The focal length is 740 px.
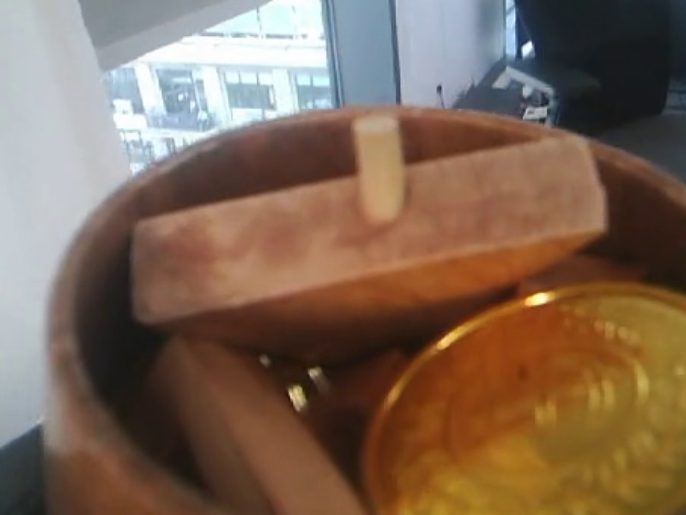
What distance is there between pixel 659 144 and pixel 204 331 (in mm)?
1690

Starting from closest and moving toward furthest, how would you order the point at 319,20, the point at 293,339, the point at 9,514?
the point at 9,514
the point at 293,339
the point at 319,20

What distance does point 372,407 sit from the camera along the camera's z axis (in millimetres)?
98

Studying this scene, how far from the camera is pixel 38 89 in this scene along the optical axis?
54.2 cm

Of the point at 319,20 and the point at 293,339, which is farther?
the point at 319,20

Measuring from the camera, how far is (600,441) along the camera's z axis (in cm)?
7.8

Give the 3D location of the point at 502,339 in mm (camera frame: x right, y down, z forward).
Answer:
(19, 10, 89)

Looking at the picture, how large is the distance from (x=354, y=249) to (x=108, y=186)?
1.889 feet

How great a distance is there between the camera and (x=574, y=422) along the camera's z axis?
3.19 inches

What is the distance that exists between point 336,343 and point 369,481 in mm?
22

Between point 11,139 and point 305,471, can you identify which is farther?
point 11,139

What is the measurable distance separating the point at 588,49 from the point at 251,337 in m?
1.719

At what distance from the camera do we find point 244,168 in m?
0.108

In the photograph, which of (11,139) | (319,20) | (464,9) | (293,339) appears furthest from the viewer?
(464,9)

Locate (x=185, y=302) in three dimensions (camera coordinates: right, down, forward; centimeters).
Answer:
(-1.7, 0.5, 8.5)

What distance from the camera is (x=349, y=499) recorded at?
7.7 centimetres

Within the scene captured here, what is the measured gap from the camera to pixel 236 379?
8.7cm

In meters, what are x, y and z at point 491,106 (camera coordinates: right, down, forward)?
(0.570, -0.578, 2.785)

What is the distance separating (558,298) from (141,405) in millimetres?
51

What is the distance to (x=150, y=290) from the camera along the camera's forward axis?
8.6 cm

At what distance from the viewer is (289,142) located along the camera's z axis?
10.9 centimetres
